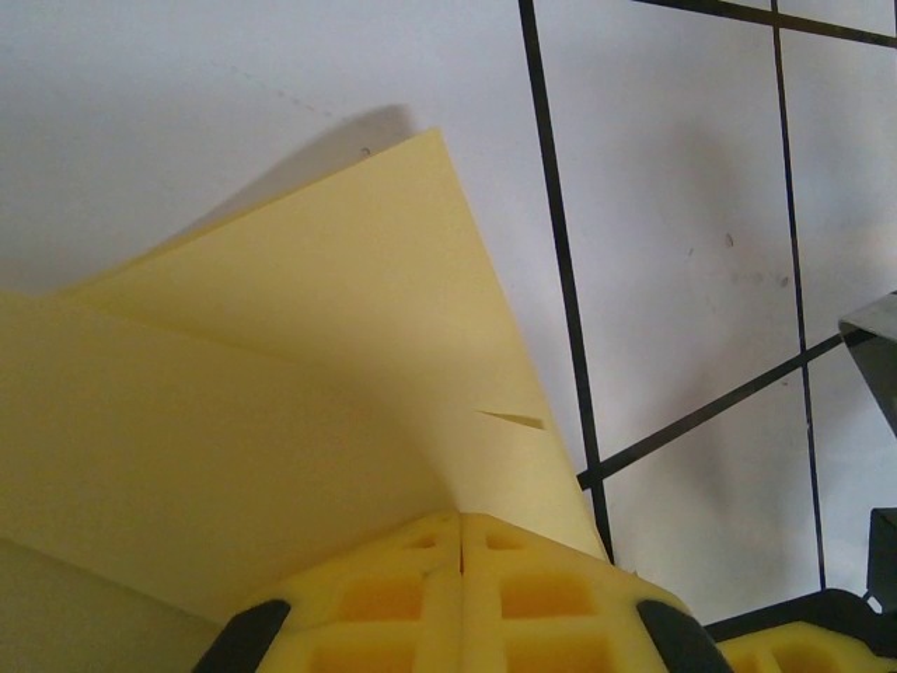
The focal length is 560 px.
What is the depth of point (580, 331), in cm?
11.3
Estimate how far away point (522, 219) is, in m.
0.104
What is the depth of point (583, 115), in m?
0.113
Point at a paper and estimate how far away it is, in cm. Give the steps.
Position in the image: (359, 288)
Endpoints: (50, 526), (522, 341)
Size in pixels = √((522 − 50)² + (526 − 341)²) = 507 px
Physical size ≈ 7.5 cm
Distance = focal length × physical size / size in pixels = 560 × 7.5 / 507 = 8.3 cm
